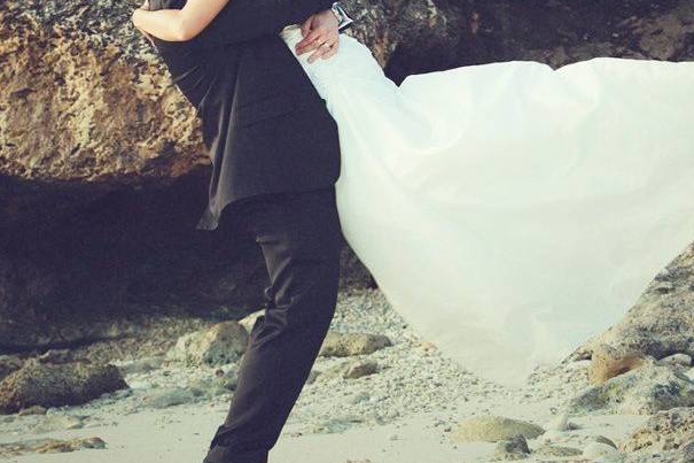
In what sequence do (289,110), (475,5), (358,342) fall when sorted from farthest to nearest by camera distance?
(475,5) > (358,342) > (289,110)

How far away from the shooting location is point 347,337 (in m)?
13.3

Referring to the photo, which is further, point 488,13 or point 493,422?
point 488,13

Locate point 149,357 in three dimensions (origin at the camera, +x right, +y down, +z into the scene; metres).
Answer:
(-1.02, 0.65, 14.23)

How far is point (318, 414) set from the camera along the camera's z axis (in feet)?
36.0

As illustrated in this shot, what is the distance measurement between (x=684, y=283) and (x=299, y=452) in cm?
289

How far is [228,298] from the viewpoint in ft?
51.3

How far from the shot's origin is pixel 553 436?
9.44m

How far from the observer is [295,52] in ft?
27.4

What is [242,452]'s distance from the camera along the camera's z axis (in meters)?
8.32

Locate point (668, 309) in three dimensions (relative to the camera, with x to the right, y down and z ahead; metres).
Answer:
(1.36, 0.33, 11.61)

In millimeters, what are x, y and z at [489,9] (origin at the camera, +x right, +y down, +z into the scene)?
(928, -1445, 17869)

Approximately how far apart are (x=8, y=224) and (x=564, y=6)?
497cm

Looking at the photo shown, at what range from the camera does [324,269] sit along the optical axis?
322 inches

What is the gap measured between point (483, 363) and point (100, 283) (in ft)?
24.7

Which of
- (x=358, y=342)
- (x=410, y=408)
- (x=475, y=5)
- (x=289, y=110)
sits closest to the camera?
(x=289, y=110)

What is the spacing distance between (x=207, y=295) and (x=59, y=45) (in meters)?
2.65

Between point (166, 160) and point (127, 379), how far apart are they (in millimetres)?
1131

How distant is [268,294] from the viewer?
8.36 meters

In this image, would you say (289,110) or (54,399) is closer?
(289,110)

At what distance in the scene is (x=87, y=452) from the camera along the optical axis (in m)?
10.3

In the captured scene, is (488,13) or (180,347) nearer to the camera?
(180,347)

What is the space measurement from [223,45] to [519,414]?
8.95ft
